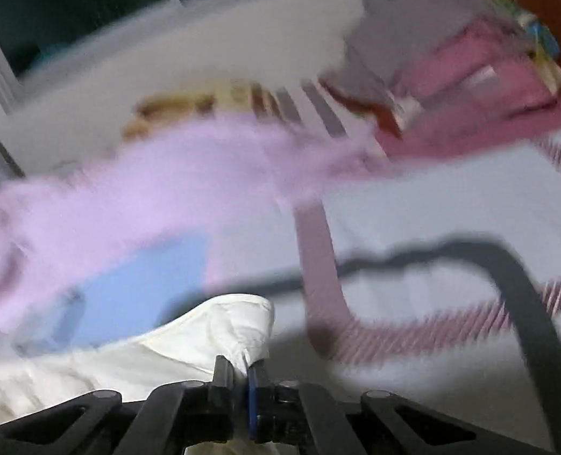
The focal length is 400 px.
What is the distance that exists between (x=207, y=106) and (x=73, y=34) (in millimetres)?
797

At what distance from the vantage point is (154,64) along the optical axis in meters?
1.509

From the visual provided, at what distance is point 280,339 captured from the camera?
0.785 ft

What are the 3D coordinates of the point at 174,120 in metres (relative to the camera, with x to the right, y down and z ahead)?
(-0.333, -0.350, 1.222)

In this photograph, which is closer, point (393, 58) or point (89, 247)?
point (89, 247)

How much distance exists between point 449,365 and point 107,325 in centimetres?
25.4

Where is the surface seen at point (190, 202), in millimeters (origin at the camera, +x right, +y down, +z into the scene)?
(-115, -33, 506)

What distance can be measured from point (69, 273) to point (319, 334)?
289 mm

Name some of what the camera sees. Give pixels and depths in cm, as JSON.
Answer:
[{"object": "lilac garment", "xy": [143, 199], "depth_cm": 53.2}]

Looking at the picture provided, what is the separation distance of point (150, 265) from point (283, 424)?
27.9cm

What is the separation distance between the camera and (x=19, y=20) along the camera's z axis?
1.325 m

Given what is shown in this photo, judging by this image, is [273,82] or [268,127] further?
[273,82]

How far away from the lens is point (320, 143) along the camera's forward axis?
25.74 inches

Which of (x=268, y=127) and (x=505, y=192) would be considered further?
(x=268, y=127)

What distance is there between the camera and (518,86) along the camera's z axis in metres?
0.861

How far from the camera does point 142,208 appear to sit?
1.694 feet

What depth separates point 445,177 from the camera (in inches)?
12.55

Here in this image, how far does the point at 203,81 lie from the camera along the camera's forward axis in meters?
1.560
